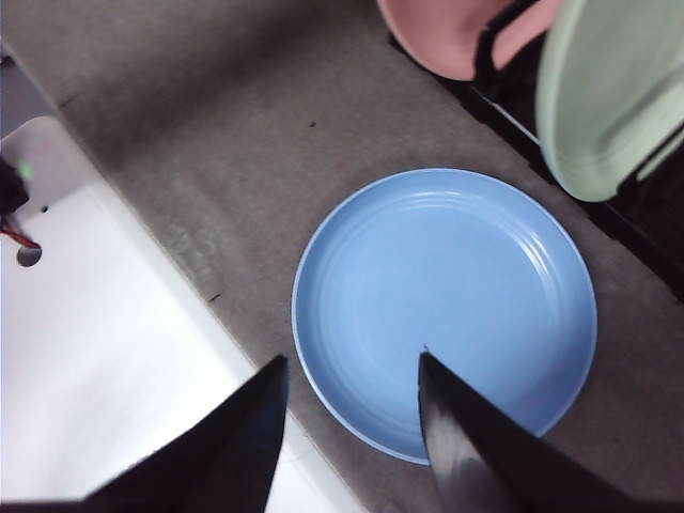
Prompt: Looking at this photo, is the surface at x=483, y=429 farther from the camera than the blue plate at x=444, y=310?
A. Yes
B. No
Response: B

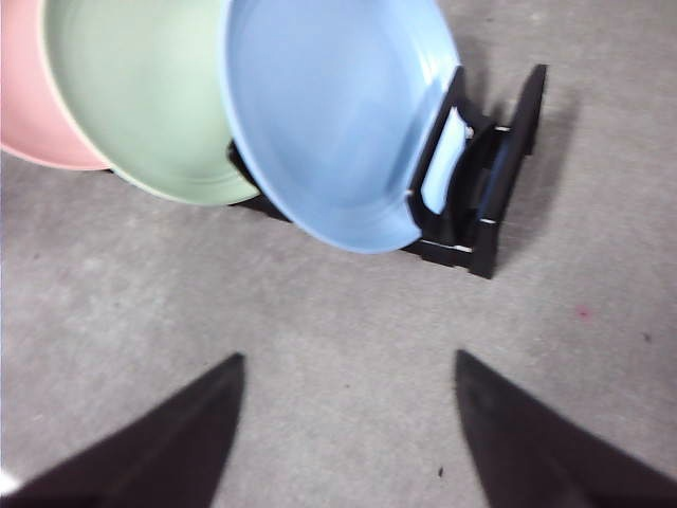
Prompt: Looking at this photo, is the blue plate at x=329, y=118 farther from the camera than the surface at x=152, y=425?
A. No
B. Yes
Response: B

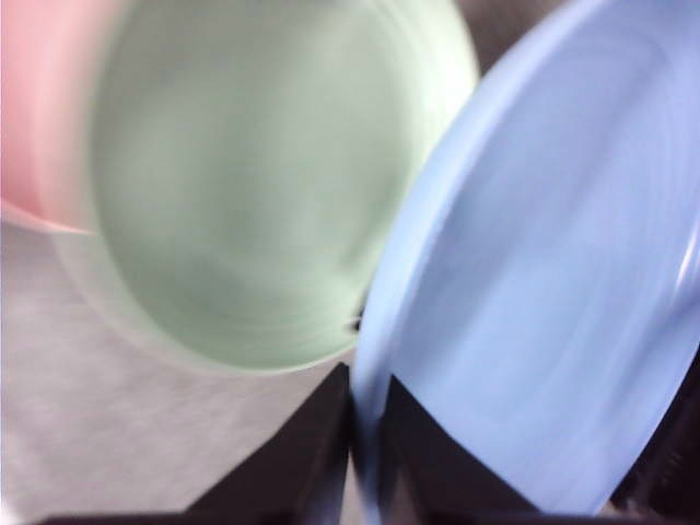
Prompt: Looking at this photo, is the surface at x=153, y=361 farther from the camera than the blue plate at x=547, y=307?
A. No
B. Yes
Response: B

